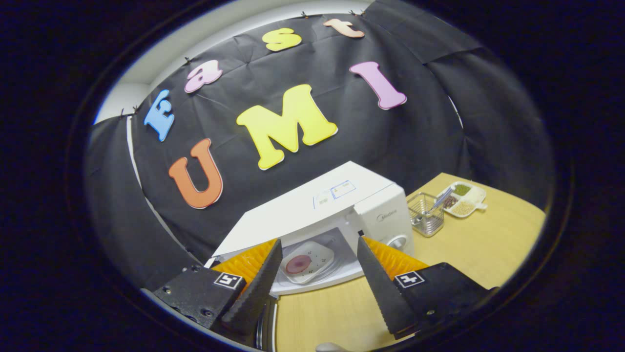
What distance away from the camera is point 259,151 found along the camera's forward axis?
58.4 cm

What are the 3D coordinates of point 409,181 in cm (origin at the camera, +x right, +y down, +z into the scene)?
(44.8, 0.8, 63.3)

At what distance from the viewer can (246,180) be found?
58.5 cm

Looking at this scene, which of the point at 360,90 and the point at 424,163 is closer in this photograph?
the point at 360,90

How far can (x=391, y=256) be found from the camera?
0.098m

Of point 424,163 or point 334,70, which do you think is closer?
point 334,70

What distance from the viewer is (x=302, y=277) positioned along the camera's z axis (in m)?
0.329

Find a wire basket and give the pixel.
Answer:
(426, 213)

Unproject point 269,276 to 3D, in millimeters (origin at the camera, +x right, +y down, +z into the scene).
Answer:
(-34, 84, 96)

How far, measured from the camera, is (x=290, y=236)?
239 mm

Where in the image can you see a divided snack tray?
(463, 198)

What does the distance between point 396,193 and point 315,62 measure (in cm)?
69.9

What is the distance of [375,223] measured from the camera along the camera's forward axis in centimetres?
21.6

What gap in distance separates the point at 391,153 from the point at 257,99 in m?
0.624

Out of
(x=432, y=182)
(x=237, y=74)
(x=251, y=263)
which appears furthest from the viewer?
(x=432, y=182)

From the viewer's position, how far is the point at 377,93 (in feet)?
1.778

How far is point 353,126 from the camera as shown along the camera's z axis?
580mm

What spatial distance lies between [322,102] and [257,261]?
0.634 meters

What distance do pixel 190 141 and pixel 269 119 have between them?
14.68 inches
